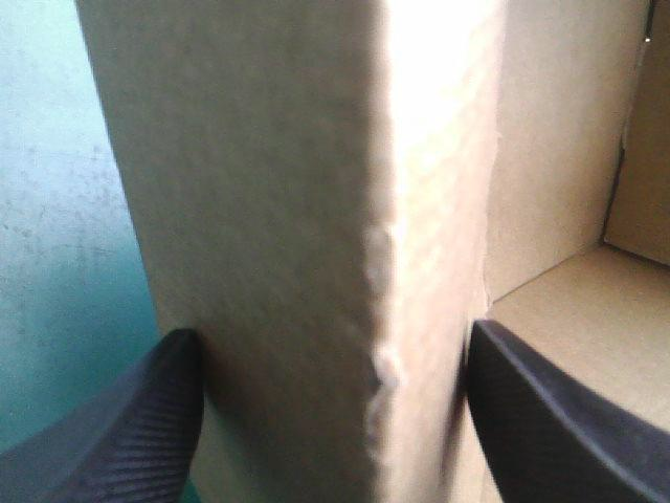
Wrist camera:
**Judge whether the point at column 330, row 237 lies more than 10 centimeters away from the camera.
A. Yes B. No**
B.

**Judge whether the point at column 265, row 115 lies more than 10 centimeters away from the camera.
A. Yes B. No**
B.

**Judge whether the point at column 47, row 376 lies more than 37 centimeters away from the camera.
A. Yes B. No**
B.

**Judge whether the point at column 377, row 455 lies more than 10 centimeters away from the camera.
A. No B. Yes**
A.

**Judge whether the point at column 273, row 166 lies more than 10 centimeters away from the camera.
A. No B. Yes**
A.

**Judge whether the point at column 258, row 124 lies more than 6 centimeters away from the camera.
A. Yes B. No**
A.

